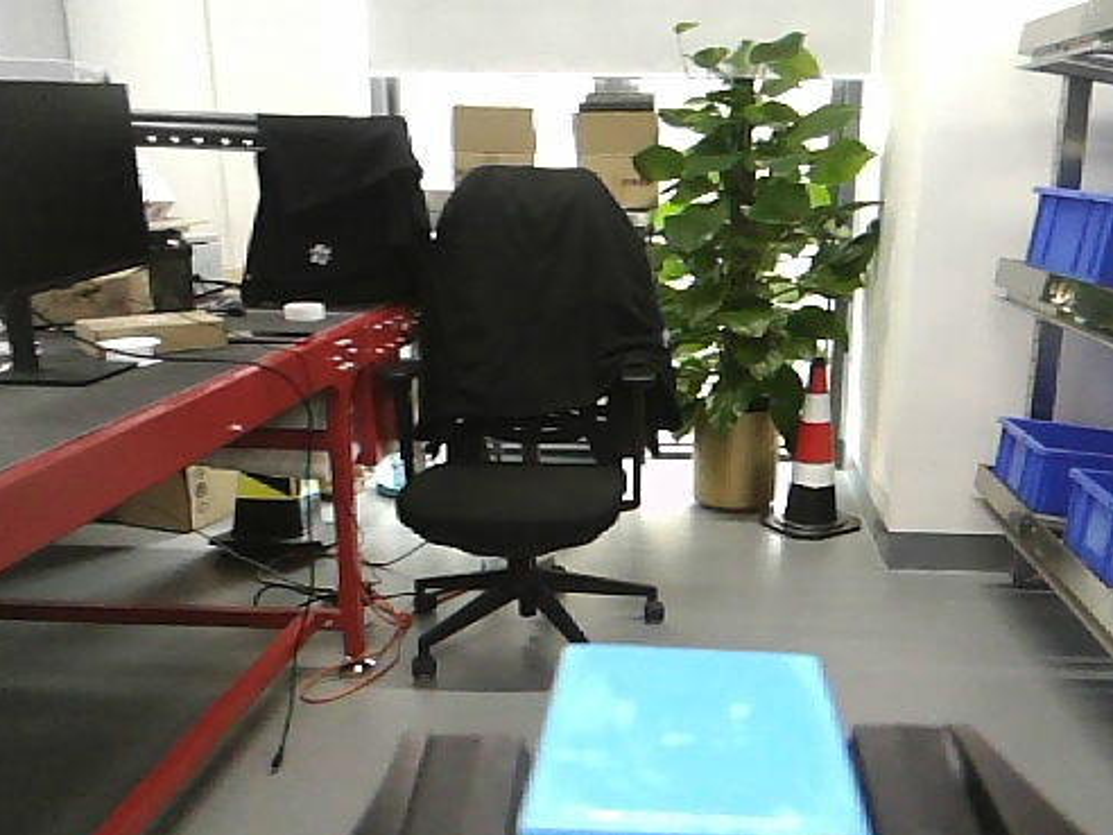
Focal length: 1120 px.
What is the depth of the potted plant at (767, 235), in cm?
325.4
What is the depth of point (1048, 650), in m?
2.645
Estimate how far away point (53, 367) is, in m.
1.904
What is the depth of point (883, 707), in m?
2.393
